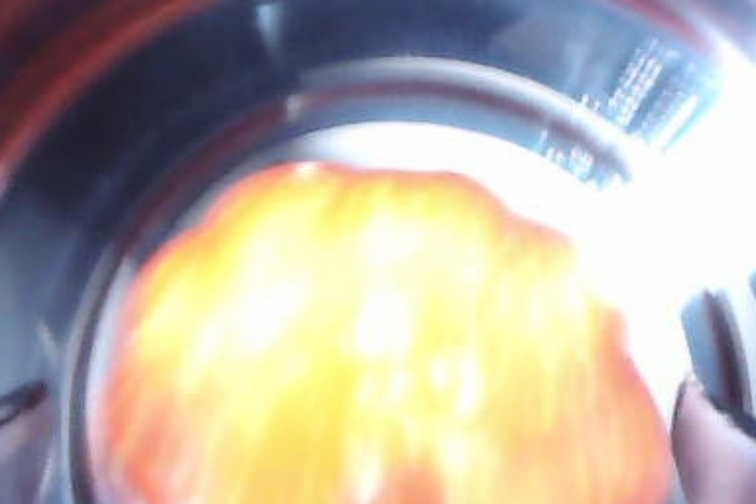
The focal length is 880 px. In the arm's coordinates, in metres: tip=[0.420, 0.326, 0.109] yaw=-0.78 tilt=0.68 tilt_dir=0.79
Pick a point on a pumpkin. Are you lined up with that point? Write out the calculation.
Pumpkin: at (365, 349)
Going straight down, the gripper lands at: (365, 404)
Gap right in the picture: about -0.001 m
Gap up in the picture: about 0.004 m
Picture right, in the arm's axes = (cos(yaw), sin(yaw)) = (cos(-0.78), sin(-0.78)) = (0.711, -0.703)
Picture up, in the arm's axes = (-sin(yaw), cos(yaw)) = (0.703, 0.711)
Move = gap right * picture right + gap up * picture up = -0.001 * (0.711, -0.703) + 0.004 * (0.703, 0.711) = (0.002, 0.004) m
New position = tip + move = (0.420, 0.326) + (0.002, 0.004) = (0.422, 0.330) m
Distance to move = sqrt(0.002^2 + 0.004^2) = 0.004 m
Lined up (within 0.02 m)? 0.004 < 0.02, so yes
